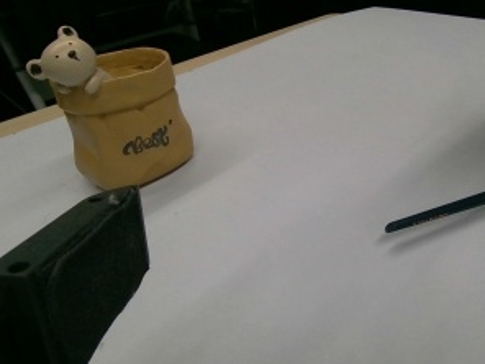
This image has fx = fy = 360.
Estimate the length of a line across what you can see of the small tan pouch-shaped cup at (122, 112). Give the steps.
Physical size ≈ 10.0 cm
Endpoints: (106, 55), (143, 182)
Size in pixels = √((143 − 106)² + (182 − 55)²) = 132 px
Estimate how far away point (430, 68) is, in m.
0.398
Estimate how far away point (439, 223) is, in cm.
21.0
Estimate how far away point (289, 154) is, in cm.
27.8
